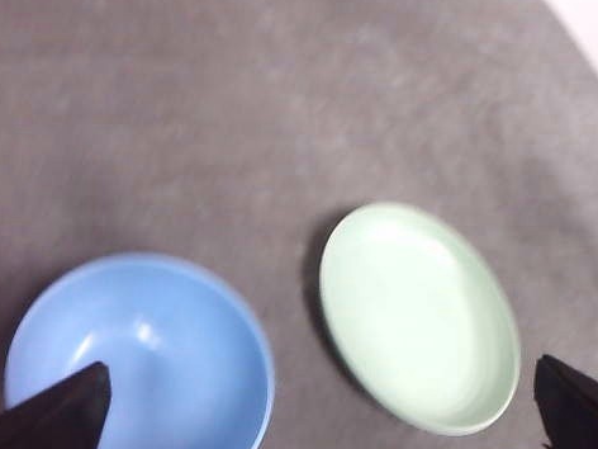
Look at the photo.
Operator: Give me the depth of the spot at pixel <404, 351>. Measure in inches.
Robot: 18.1
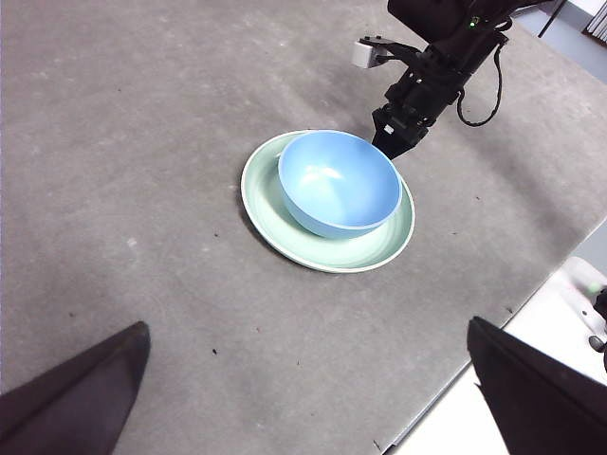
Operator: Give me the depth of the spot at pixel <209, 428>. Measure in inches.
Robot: 13.4
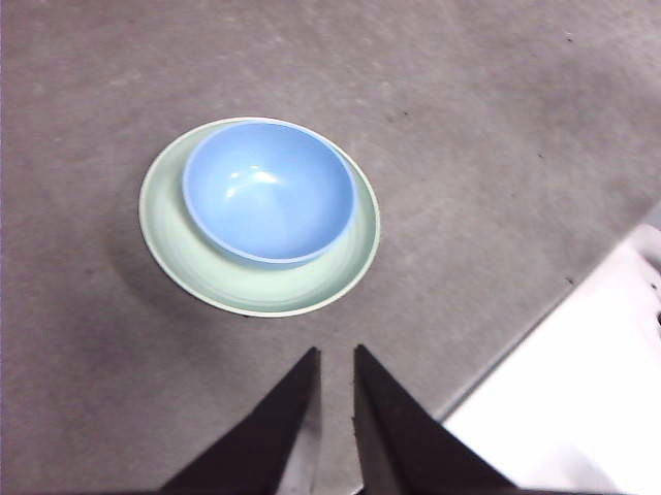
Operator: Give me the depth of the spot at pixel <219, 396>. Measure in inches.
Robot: 13.5
